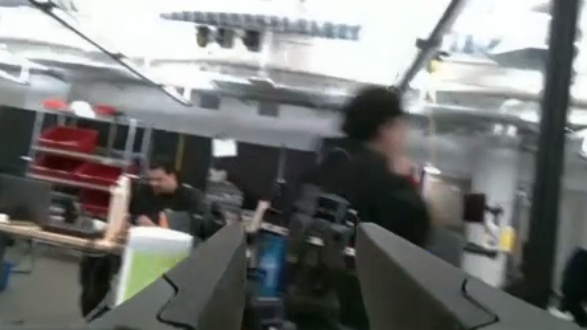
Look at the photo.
Operator: Which one is closer up, the surface at [171, 62] or the surface at [179, 237]?
Robot: The surface at [179, 237]
Operator: Estimate the camera's range to the surface at [383, 21]. Give it in m.
Robot: 3.97 metres
Operator: From where the camera is, is the surface at [35, 66] the more distant one compared to the surface at [490, 64]? Yes or no?
Robot: Yes
Operator: what is distance between the surface at [35, 66] and the surface at [171, 62]
Give it in m.
Robot: 1.75 metres
Operator: Estimate the real-world distance between the surface at [583, 198] and the surface at [439, 165]. Give it in m.
Robot: 1.45 metres
Operator: what is distance of the surface at [583, 198] to the camera
Give it in m.
Robot: 4.63 metres
Operator: the camera and the surface at [439, 165] less than 10 metres apart? Yes or no?
Robot: Yes
